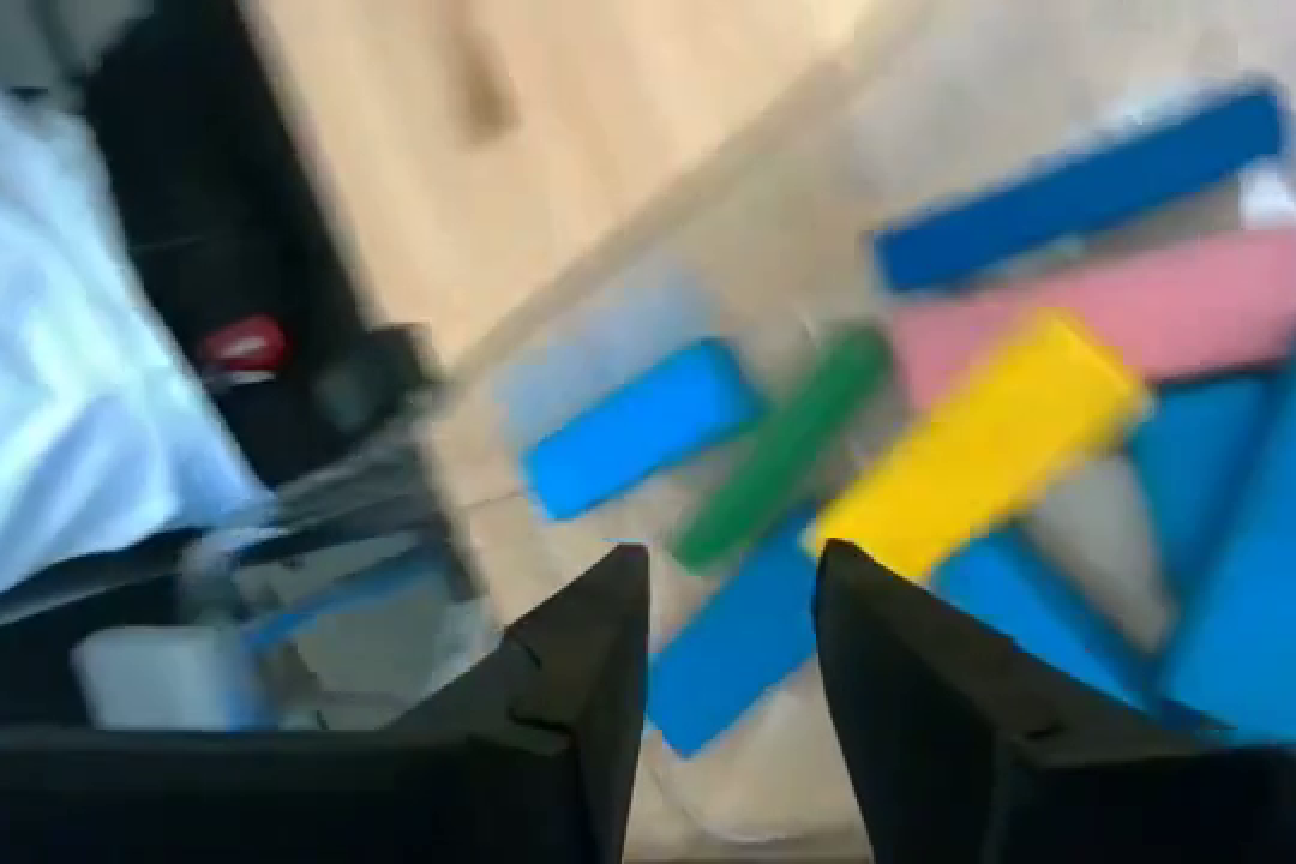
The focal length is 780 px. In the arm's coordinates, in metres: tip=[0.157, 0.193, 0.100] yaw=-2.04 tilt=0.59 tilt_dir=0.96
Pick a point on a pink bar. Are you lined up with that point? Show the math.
Pink bar: pixel (1198, 308)
Going straight down, the gripper lands at: (912, 440)
Offset right in the image: about 0.047 m
Offset up in the image: about 0.031 m
Image right, in the arm's axes = (cos(yaw), sin(yaw)) = (cos(-2.04), sin(-2.04)) = (-0.452, -0.892)
Image up, in the arm's axes = (-sin(yaw), cos(yaw)) = (0.892, -0.452)
Move = offset right * image right + offset up * image up = 0.047 * (-0.452, -0.892) + 0.031 * (0.892, -0.452) = (0.006, -0.056) m
New position = tip + move = (0.157, 0.193) + (0.006, -0.056) = (0.163, 0.137) m
Length of the move = sqrt(0.006^2 + (-0.056)^2) = 0.056 m
Lined up (within 0.02 m)? 0.056 >= 0.02, so no
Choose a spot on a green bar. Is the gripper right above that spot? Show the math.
Green bar: pixel (798, 430)
Going straight down, the gripper lands at: (912, 440)
Offset right in the image: about -0.032 m
Offset up in the image: about -0.005 m
Image right, in the arm's axes = (cos(yaw), sin(yaw)) = (cos(-2.04), sin(-2.04)) = (-0.452, -0.892)
Image up, in the arm's axes = (-sin(yaw), cos(yaw)) = (0.892, -0.452)
Move = offset right * image right + offset up * image up = -0.032 * (-0.452, -0.892) + (-0.005) * (0.892, -0.452) = (0.010, 0.031) m
New position = tip + move = (0.157, 0.193) + (0.010, 0.031) = (0.167, 0.224) m
Length of the move = sqrt(0.010^2 + 0.031^2) = 0.033 m
Lined up (within 0.02 m)? 0.033 >= 0.02, so no
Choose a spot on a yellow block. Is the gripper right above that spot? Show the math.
Yellow block: pixel (1050, 399)
Going straight down, the gripper lands at: (912, 440)
Offset right in the image: about 0.026 m
Offset up in the image: about 0.013 m
Image right, in the arm's axes = (cos(yaw), sin(yaw)) = (cos(-2.04), sin(-2.04)) = (-0.452, -0.892)
Image up, in the arm's axes = (-sin(yaw), cos(yaw)) = (0.892, -0.452)
Move = offset right * image right + offset up * image up = 0.026 * (-0.452, -0.892) + 0.013 * (0.892, -0.452) = (0.000, -0.029) m
New position = tip + move = (0.157, 0.193) + (0.000, -0.029) = (0.157, 0.164) m
Length of the move = sqrt(0.000^2 + (-0.029)^2) = 0.029 m
Lined up (within 0.02 m)? 0.029 >= 0.02, so no
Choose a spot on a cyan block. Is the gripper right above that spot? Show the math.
Cyan block: pixel (687, 406)
Going straight down, the gripper lands at: (912, 440)
Offset right in the image: about -0.062 m
Offset up in the image: about -0.002 m
Image right, in the arm's axes = (cos(yaw), sin(yaw)) = (cos(-2.04), sin(-2.04)) = (-0.452, -0.892)
Image up, in the arm's axes = (-sin(yaw), cos(yaw)) = (0.892, -0.452)
Move = offset right * image right + offset up * image up = -0.062 * (-0.452, -0.892) + (-0.002) * (0.892, -0.452) = (0.026, 0.056) m
New position = tip + move = (0.157, 0.193) + (0.026, 0.056) = (0.183, 0.249) m
Length of the move = sqrt(0.026^2 + 0.056^2) = 0.062 m
Lined up (within 0.02 m)? 0.062 >= 0.02, so no
